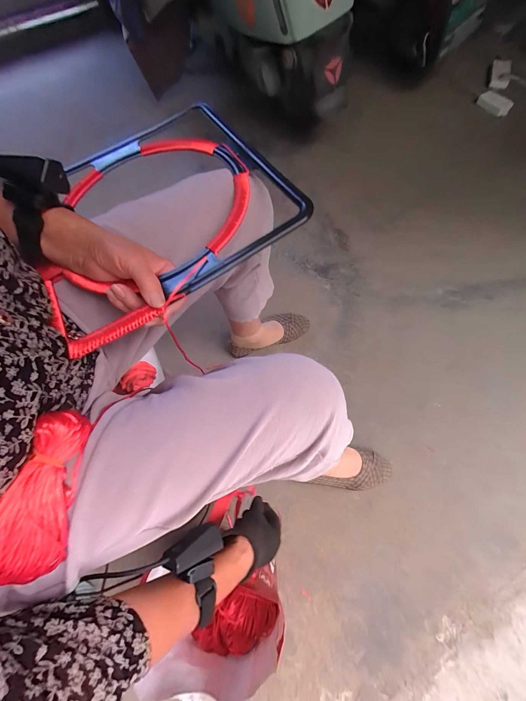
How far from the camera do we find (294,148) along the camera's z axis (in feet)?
4.145

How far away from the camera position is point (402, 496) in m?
0.666

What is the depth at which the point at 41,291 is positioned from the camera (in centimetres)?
26.7

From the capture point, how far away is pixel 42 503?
0.215m

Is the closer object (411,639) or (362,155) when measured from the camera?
(411,639)

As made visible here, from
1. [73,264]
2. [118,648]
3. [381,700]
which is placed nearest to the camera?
[118,648]

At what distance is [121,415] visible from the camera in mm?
262

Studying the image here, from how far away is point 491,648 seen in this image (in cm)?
56.1

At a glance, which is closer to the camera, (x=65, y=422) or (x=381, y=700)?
(x=65, y=422)

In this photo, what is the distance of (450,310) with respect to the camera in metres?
0.875

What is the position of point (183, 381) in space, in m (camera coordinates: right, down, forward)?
(-0.082, 0.032, 0.284)

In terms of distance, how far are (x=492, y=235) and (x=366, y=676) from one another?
4.208ft

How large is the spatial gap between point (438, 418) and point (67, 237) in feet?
2.881

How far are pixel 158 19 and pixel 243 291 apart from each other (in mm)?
1254

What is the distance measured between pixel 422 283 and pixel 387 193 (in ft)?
2.526

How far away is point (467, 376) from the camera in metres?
0.795

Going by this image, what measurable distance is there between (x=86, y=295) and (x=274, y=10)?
3.139 ft

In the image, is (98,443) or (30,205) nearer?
(98,443)

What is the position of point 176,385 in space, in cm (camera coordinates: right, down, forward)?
(-9.1, 3.6, 28.6)

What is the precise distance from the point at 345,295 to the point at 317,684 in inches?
37.23

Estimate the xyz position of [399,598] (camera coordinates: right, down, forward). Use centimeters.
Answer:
(29.3, 53.4, 59.0)

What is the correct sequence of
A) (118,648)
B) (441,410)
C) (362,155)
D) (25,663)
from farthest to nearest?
(362,155)
(441,410)
(118,648)
(25,663)

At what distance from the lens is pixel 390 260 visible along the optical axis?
1.009 meters
